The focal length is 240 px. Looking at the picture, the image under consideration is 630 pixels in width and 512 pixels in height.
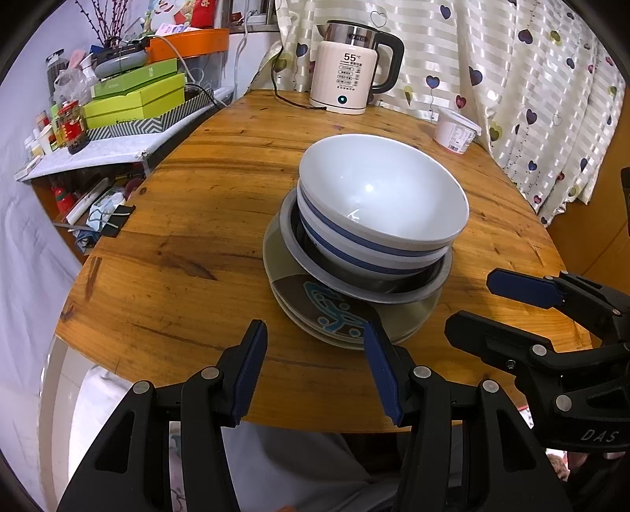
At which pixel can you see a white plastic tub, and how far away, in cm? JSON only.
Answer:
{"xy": [457, 130], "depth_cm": 41.7}

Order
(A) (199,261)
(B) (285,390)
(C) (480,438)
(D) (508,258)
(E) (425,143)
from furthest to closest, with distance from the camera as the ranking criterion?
(E) (425,143), (D) (508,258), (A) (199,261), (B) (285,390), (C) (480,438)

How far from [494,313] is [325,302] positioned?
20.0 centimetres

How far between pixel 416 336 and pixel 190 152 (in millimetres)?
389

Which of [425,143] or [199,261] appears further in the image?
[425,143]

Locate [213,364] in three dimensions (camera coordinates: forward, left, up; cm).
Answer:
(15.3, 7.2, -7.3)

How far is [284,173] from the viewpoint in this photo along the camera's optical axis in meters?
0.297

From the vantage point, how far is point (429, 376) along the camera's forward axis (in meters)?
0.072

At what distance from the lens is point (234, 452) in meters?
0.194

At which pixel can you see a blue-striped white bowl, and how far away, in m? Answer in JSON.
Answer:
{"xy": [354, 252], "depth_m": 0.122}

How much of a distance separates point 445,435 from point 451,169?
19.12 inches

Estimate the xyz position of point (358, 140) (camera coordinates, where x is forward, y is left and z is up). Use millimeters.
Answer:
(166, -35, 95)

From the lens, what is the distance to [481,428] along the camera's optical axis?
0.047 metres

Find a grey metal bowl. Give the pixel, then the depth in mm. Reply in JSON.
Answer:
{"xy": [299, 244], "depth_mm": 146}

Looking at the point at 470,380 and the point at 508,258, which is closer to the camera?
the point at 470,380

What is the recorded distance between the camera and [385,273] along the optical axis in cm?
13.0

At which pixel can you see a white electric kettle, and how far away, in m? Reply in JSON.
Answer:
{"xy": [351, 67], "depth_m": 0.396}

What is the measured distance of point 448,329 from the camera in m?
0.102

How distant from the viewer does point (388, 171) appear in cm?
17.0

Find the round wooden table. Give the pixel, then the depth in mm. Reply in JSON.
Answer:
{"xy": [189, 244], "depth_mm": 213}

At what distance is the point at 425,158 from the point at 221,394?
0.644 ft

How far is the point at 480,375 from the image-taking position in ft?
0.544
